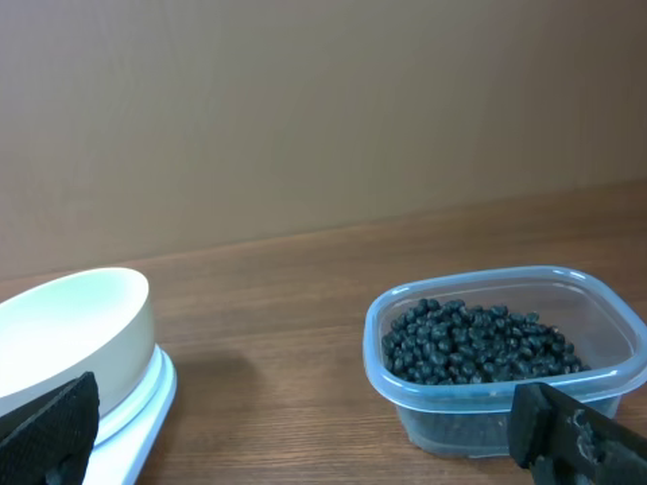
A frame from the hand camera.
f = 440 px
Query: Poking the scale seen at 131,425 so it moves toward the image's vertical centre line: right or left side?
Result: Left.
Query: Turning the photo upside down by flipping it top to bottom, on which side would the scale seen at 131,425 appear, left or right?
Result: Left.
